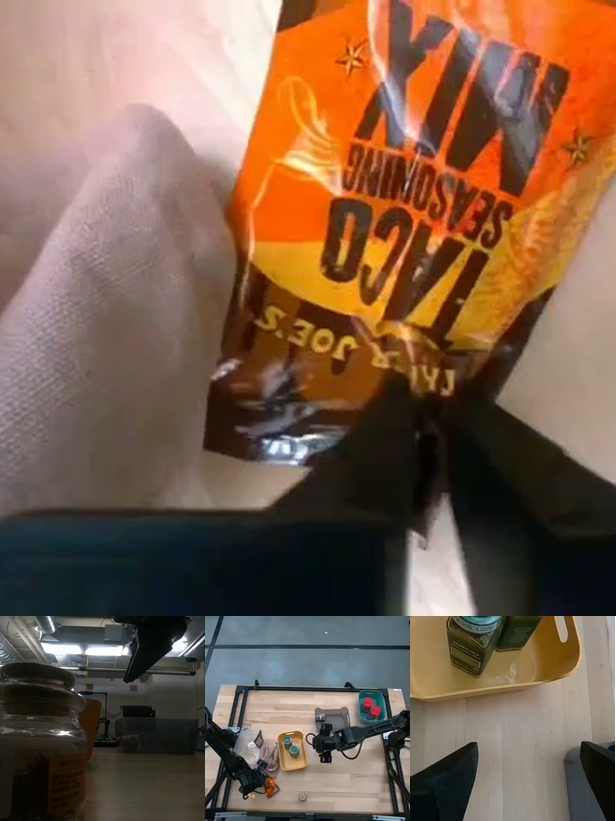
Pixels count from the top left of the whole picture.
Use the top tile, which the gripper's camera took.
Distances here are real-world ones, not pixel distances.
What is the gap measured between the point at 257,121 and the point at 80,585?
3.29 inches

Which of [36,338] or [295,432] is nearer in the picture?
[36,338]

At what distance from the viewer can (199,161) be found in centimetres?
10.6

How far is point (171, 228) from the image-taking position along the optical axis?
0.318 feet

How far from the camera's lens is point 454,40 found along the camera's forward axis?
92mm

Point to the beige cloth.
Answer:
(35, 326)

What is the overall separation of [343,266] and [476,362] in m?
0.03

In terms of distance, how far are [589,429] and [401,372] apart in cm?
3.8

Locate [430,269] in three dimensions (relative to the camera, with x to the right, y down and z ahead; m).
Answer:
(0.022, -0.007, 0.097)

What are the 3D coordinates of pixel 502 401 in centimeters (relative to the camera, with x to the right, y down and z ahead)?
(3.7, 1.8, 10.1)

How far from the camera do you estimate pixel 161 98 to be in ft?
0.36

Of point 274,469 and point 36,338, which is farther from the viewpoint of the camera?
point 274,469

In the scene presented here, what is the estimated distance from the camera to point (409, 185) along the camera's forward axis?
0.315 feet

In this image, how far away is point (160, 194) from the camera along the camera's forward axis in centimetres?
9.5

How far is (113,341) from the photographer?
90 millimetres

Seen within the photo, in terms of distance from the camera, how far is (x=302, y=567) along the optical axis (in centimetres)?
3.5

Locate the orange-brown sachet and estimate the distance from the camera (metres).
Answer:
(476, 204), 0.094 metres
